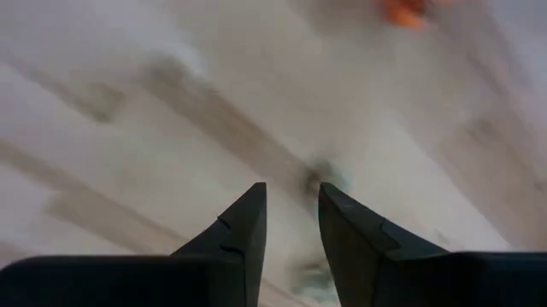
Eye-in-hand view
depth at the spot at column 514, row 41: 0.122m
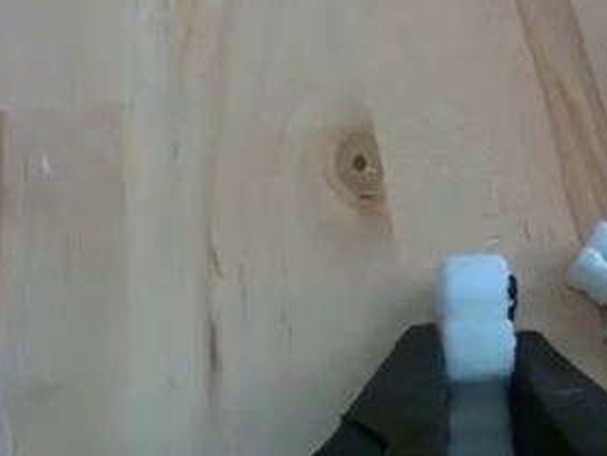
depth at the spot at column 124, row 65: 0.139m
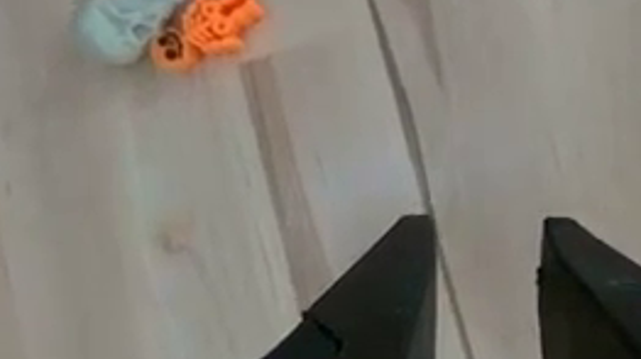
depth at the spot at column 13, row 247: 0.262m
